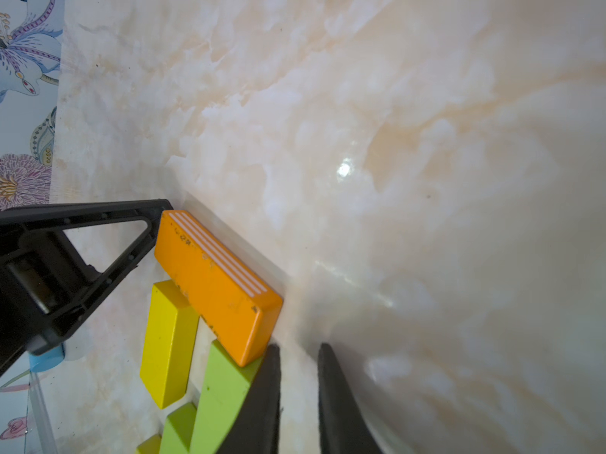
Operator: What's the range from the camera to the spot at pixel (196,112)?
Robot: 150 millimetres
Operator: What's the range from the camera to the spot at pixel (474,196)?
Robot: 71 millimetres
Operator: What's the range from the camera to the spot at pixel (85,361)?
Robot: 278 millimetres
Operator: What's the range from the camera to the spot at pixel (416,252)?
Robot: 80 millimetres
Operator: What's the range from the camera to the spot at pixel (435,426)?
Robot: 77 millimetres
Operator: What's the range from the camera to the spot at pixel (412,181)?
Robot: 80 millimetres
